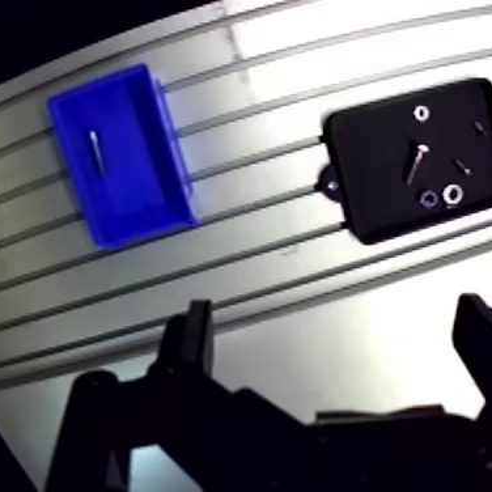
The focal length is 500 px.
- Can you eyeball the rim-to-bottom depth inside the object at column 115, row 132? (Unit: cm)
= 7.3
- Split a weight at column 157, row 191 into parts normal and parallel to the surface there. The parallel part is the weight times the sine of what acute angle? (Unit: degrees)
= 1
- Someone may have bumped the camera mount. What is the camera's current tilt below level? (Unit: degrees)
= 73
